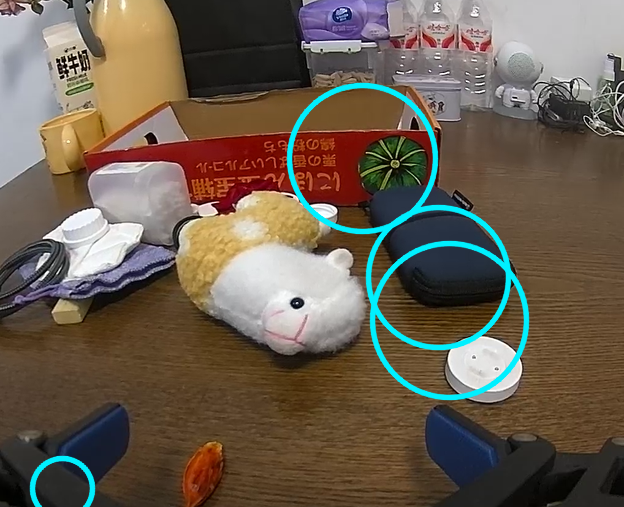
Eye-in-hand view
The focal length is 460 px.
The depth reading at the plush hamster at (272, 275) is 230 millimetres.
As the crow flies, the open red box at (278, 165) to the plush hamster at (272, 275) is 178 millimetres.
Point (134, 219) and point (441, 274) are 240 millimetres apart.
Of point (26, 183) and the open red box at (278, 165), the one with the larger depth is point (26, 183).
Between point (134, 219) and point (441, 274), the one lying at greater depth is point (134, 219).
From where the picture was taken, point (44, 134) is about 570 millimetres away.
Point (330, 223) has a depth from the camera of 366 millimetres.
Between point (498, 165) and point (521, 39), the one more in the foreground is point (498, 165).
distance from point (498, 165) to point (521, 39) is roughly 384 millimetres
